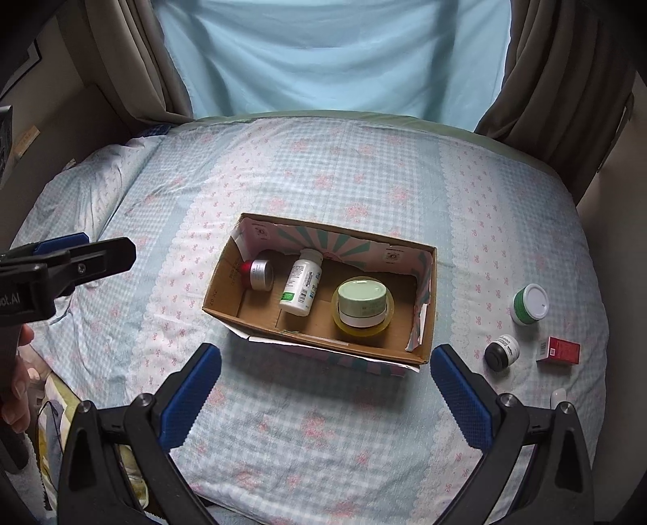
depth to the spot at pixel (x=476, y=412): 0.066 m.
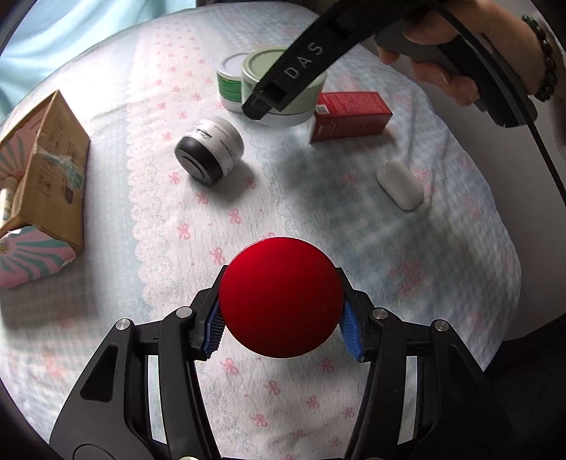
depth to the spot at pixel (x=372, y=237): 0.201 m.
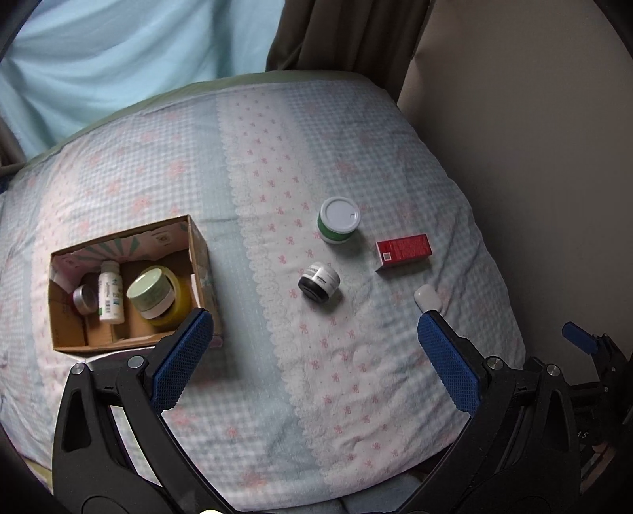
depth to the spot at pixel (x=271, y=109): 0.552 m.
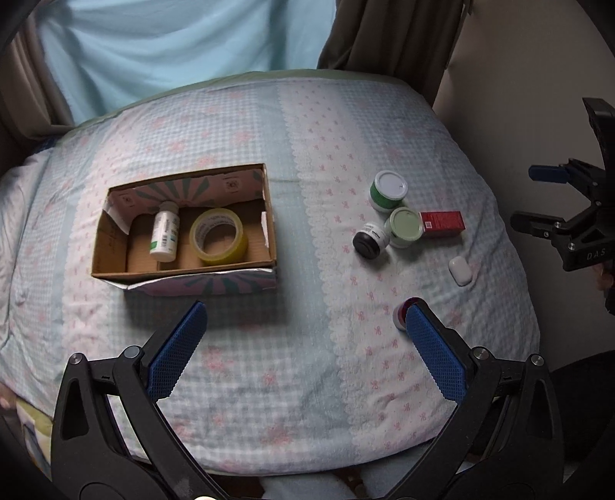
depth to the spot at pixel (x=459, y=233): 0.425 m.
